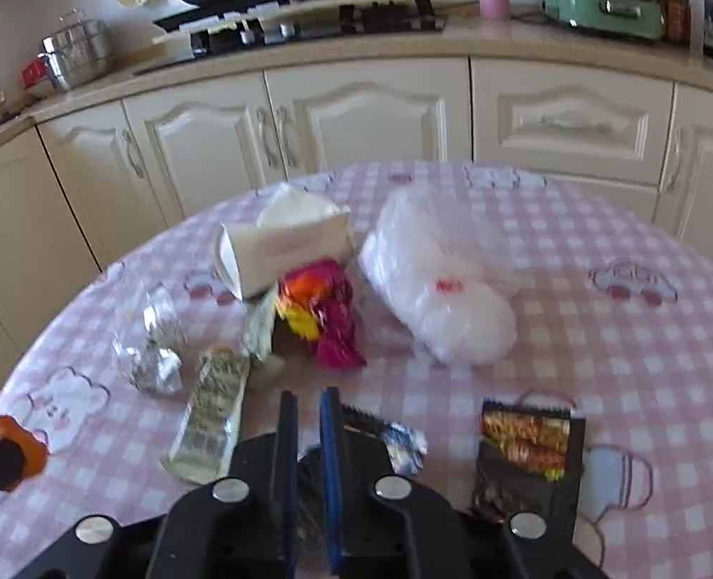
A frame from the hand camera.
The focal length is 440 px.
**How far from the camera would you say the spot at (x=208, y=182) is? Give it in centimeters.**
About 100.9 centimeters.

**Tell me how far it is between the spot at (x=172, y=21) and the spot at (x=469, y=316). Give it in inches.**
About 43.5 inches.

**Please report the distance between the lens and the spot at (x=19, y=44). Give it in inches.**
About 48.8 inches.

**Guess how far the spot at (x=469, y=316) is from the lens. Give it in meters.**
About 0.214 meters.

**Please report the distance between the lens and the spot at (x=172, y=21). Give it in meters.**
About 0.895 meters.

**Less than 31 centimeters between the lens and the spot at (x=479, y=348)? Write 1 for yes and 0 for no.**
1

